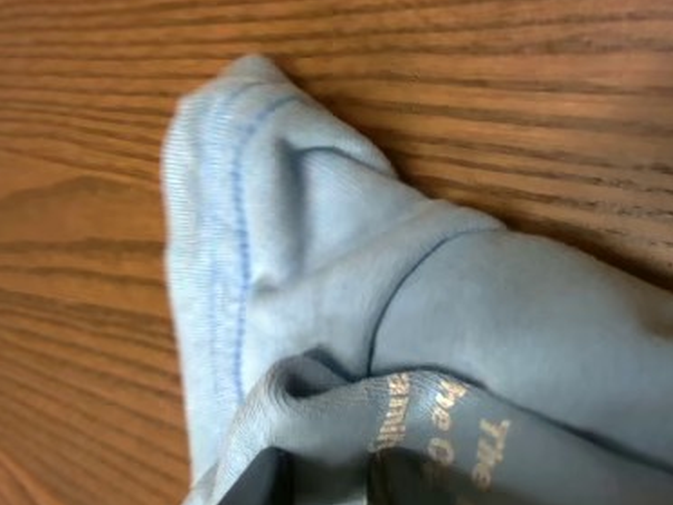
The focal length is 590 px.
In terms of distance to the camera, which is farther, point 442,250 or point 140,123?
point 140,123

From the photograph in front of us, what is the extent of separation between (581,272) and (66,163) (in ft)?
0.542

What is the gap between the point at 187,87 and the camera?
5.95 inches

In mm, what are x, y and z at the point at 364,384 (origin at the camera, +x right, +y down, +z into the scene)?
(4, 21, 92)

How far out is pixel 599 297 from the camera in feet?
0.265

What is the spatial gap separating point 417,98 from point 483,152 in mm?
17

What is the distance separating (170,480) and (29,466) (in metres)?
0.090

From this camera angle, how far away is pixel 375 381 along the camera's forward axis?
9.1 cm

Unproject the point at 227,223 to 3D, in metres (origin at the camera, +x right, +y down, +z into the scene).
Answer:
(-0.021, -0.006, 0.113)

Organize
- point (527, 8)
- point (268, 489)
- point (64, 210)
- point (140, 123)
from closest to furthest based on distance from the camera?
1. point (268, 489)
2. point (527, 8)
3. point (140, 123)
4. point (64, 210)

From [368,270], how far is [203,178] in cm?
4.0

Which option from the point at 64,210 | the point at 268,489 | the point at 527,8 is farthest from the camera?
the point at 64,210

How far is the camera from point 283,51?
0.431 ft

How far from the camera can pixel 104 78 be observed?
173mm

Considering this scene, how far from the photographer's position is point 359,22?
0.391ft

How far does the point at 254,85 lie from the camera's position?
0.112m

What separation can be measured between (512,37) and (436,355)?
0.056 meters

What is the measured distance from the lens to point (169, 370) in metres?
0.164

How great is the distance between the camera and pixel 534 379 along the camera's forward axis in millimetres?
81

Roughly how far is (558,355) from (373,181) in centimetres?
4.2

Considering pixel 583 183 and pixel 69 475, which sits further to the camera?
pixel 69 475

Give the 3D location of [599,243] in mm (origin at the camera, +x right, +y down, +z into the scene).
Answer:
(42, -1, 95)

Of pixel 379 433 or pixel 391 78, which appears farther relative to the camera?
pixel 391 78
